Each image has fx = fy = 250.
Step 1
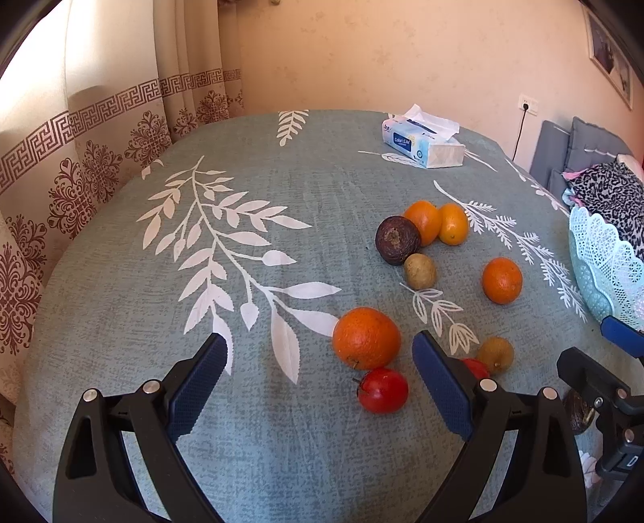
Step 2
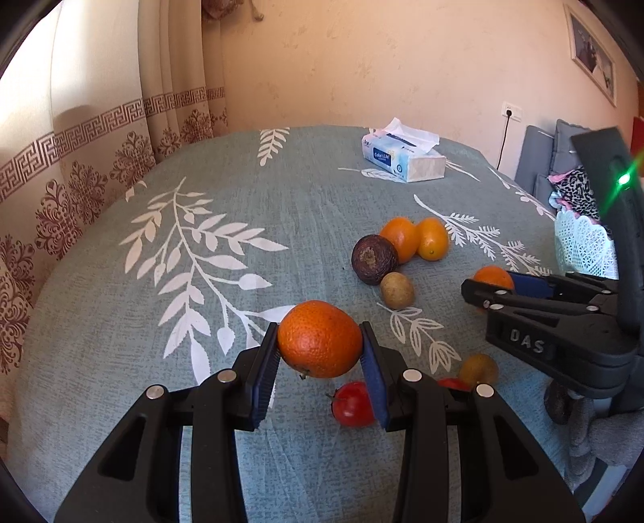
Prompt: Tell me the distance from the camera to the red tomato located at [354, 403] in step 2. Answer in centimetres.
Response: ~11.3 cm

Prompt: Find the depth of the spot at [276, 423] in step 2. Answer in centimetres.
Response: ~12.0 cm

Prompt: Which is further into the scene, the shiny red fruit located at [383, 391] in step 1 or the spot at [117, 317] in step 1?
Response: the spot at [117, 317] in step 1

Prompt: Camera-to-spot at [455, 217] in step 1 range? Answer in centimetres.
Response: ~20.4 cm

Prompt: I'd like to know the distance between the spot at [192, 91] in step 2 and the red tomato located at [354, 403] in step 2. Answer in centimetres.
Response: ~84.3 cm

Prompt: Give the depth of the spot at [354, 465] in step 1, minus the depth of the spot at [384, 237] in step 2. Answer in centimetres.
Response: -10.4 cm

